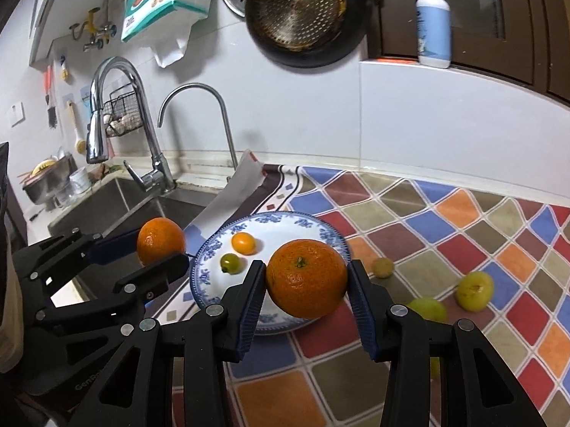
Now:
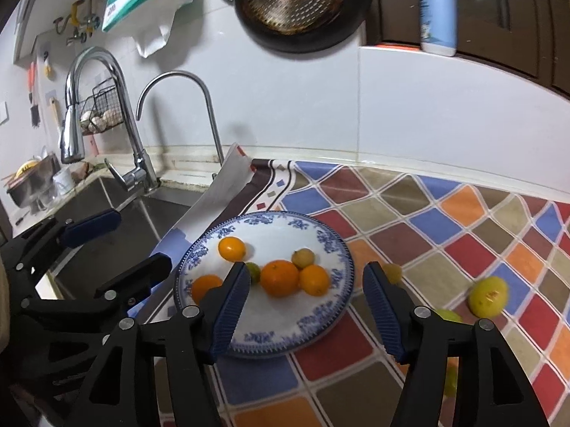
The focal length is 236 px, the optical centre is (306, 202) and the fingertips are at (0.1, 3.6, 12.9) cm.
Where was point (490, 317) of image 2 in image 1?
[475, 311]
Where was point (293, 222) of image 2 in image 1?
[299, 221]
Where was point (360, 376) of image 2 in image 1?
[352, 355]
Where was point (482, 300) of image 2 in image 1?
[466, 293]
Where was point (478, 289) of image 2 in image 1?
[464, 283]
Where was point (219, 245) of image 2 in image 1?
[232, 239]
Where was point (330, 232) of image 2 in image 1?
[332, 230]
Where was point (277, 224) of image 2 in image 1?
[285, 223]
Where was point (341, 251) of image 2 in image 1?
[340, 247]
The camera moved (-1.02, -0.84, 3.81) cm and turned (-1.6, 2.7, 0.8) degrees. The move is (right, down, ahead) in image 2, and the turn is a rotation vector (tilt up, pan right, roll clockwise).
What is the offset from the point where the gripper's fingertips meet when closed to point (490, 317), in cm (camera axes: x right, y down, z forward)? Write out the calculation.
Match in image 1: (475, 311)
Lens distortion: too large to triangulate
Depth ~ 16.9 cm
Right of the camera ~ 19.6 cm
Down from the camera ~ 12.2 cm
From the fingertips = (right, down, depth) - fingertips = (19.6, 12.2, 16.9) - (0.1, 3.6, 12.9) = (19.5, 8.6, 4.0) cm
Would closing now pinch that exact spot? no
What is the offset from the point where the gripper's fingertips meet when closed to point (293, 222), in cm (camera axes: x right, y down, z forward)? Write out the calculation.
Match in image 1: (299, 221)
Lens distortion: small
Corrected for the turn = (299, 221) rotated by (1.6, -2.7, -0.8) degrees = (288, 215)
Disparity in y = 215 - 222 = -7 px, too small to triangulate
Depth ~ 33.6 cm
Right of the camera = (x - centre x) * depth / focal length = (293 - 306) * 33.6 / 236 = -1.9 cm
Down from the camera = (y - centre y) * depth / focal length = (222 - 202) * 33.6 / 236 = 2.8 cm
From the fingertips = (right, down, depth) - fingertips = (-1.9, 2.8, 33.6) - (0.1, 3.6, 12.9) = (-2.0, -0.8, 20.7) cm
Would closing now pinch that exact spot? no
